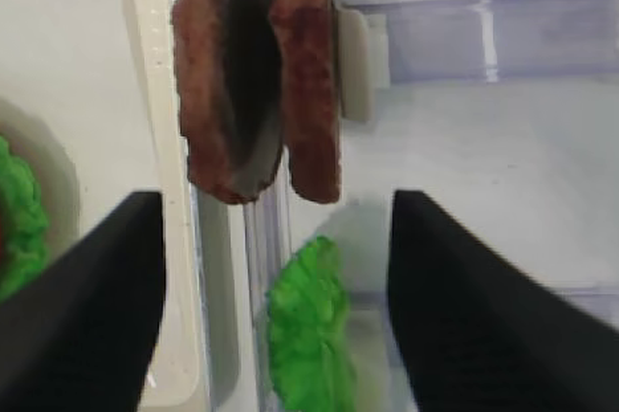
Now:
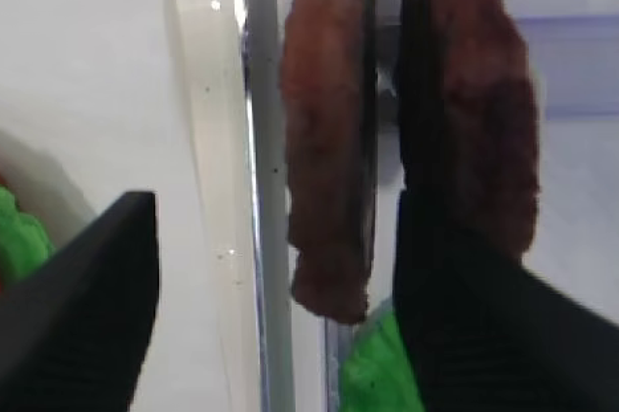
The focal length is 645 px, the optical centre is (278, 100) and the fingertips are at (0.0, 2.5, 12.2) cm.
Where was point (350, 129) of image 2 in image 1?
[211, 45]
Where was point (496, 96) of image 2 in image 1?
[302, 19]
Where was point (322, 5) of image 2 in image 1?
out of view
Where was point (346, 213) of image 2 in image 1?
[213, 108]
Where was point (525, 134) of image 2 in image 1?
[319, 42]
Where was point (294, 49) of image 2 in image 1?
out of view
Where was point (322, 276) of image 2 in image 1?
[200, 157]
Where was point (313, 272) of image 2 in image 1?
[195, 154]
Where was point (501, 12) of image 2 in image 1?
out of view
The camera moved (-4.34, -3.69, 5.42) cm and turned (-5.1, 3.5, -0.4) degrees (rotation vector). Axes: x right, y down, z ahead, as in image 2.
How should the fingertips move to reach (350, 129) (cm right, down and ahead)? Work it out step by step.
Same point in image 1: (211, 45)
Lens distortion: small
Without the rotation = (211, 45) rotated by (5.1, -3.5, 0.4) degrees = (170, -15)
Parallax in x = 170 − 350 = -180 px
Pixels from centre = 170 − 278 = -108 px
Depth = (focal length × move right − pixels from centre × move ahead) / parallax = (645 × (-4.34) − (-108) × 5.42) / (-180) = (-2799.3 − (-585.36)) / (-180) = -2213.94 / (-180) = 12.3 cm
Right of the camera = (x − centre x) × depth / focal length = (350 − 278) × 12.3 / 645 = 1.4 cm
Down from the camera = (y − centre y) × depth / focal length = (129 − 100) × 12.3 / 645 = 0.6 cm
Offset = (right, down, depth) − fingertips = (1.4, 0.6, 12.3) − (0.0, 2.5, 12.2) = (1.4, -1.9, 0.1) cm
If I closed now, would that point be between the fingertips? no
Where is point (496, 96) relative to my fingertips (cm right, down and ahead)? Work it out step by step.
Same point in image 1: (302, 19)
Lens distortion: small
Without the rotation = (302, 19) rotated by (5.1, -3.5, 0.4) degrees = (263, -40)
Parallax in x = 263 − 496 = -233 px
Pixels from centre = 263 − 278 = -15 px
Depth = (focal length × move right − pixels from centre × move ahead) / parallax = (645 × (-4.34) − (-15) × 5.42) / (-233) = (-2799.3 − (-81.3)) / (-233) = -2718 / (-233) = 11.7 cm
Right of the camera = (x − centre x) × depth / focal length = (496 − 278) × 11.7 / 645 = 4.0 cm
Down from the camera = (y − centre y) × depth / focal length = (96 − 100) × 11.7 / 645 = -0.1 cm
Offset = (right, down, depth) − fingertips = (4.0, -0.1, 11.7) − (0.0, 2.5, 12.2) = (4.0, -2.6, -0.5) cm
If I closed now, would that point be between the fingertips? no
